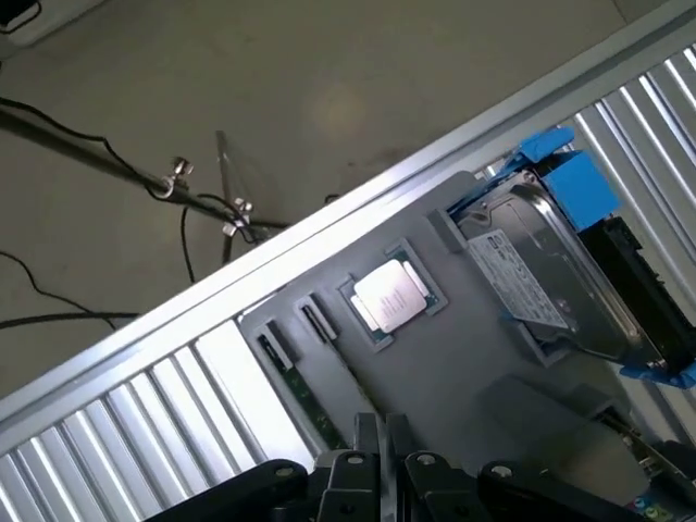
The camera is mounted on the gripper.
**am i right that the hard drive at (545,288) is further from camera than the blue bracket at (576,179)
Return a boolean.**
true

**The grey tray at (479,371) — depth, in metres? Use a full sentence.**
The picture puts the grey tray at (479,371) at a depth of 0.309m.

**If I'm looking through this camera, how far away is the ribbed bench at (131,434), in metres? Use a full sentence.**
The ribbed bench at (131,434) has a depth from the camera of 0.322m.

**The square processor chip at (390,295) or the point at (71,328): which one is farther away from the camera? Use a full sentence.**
Looking at the square processor chip at (390,295) and the point at (71,328), the one further back is the point at (71,328).

